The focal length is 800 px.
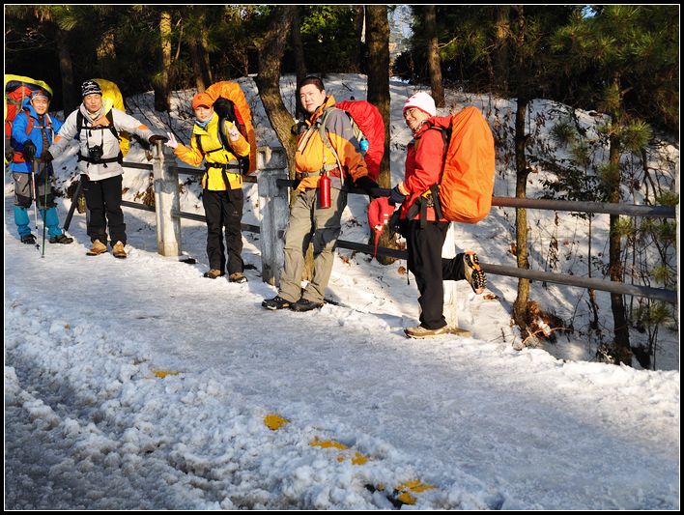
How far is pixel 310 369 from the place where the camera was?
17.7 feet

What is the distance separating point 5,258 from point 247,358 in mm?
5471

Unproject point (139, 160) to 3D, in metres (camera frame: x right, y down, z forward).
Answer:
(-4.64, -2.22, 18.25)

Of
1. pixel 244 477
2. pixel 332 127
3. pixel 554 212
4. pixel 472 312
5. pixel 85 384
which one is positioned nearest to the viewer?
pixel 244 477

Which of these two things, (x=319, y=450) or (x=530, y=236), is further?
(x=530, y=236)

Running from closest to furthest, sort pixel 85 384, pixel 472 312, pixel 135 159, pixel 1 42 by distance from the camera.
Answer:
1. pixel 85 384
2. pixel 1 42
3. pixel 472 312
4. pixel 135 159

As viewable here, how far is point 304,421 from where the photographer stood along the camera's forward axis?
437 centimetres

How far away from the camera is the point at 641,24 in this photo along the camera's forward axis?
378 inches

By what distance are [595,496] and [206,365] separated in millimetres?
2866

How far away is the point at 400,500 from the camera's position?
11.4 ft

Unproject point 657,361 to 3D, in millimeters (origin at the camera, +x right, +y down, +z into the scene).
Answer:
(5144, 1701, 12969)

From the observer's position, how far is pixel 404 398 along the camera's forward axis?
4.79m

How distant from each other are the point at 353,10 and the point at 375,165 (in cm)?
1486

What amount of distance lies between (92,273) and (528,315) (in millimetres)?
7180

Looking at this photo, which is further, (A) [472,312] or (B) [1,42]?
(A) [472,312]

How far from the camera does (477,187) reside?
5695 mm

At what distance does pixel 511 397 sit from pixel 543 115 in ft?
45.2

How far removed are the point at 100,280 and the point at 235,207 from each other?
163cm

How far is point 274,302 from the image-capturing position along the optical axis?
7.20 m

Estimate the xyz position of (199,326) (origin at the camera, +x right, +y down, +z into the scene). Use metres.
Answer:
(-1.18, 0.57, 6.61)

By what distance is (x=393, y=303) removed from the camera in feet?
40.5

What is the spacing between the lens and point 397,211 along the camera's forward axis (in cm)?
625

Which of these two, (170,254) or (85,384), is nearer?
(85,384)
